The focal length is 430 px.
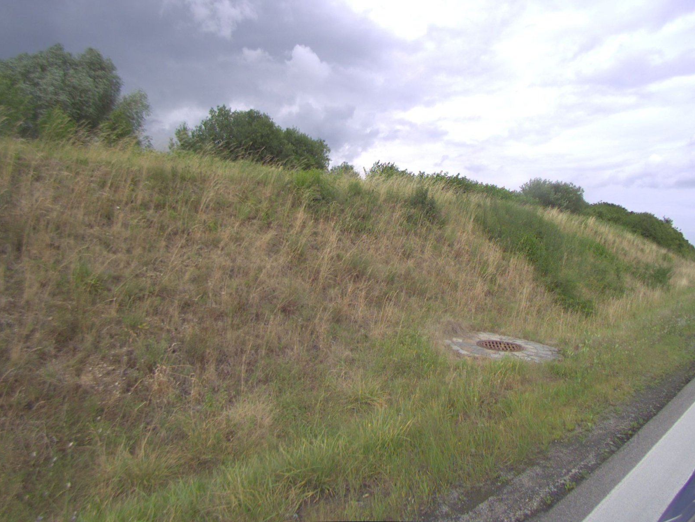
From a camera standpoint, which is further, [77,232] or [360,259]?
[360,259]

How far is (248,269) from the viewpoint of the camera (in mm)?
7424

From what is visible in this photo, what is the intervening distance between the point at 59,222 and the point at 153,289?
1.79 meters

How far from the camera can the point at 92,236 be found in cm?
652

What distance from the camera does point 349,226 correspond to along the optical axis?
10468 millimetres

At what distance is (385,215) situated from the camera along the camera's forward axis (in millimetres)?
11612

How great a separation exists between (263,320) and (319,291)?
151 cm

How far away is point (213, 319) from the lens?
6043 mm

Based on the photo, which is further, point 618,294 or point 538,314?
point 618,294

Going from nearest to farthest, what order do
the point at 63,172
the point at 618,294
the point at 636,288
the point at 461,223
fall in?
the point at 63,172
the point at 461,223
the point at 618,294
the point at 636,288

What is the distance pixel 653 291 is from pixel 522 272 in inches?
395

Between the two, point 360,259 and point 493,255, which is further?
point 493,255

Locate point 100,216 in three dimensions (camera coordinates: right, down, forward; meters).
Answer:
(-3.89, -0.67, 6.96)

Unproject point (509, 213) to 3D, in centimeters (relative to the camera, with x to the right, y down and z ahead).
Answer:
(715, -200, 1873)

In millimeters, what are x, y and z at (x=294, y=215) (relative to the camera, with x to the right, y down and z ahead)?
(-1200, -996, 9852)

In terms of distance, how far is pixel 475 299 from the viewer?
32.8ft

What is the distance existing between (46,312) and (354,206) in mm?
7510

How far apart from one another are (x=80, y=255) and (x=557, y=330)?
28.4ft

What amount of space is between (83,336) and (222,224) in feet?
11.7

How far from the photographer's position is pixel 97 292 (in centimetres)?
574

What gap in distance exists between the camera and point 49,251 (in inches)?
232

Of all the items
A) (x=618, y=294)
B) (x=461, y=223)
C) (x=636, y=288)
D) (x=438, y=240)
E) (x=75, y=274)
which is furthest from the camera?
(x=636, y=288)

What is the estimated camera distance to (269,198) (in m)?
10.0
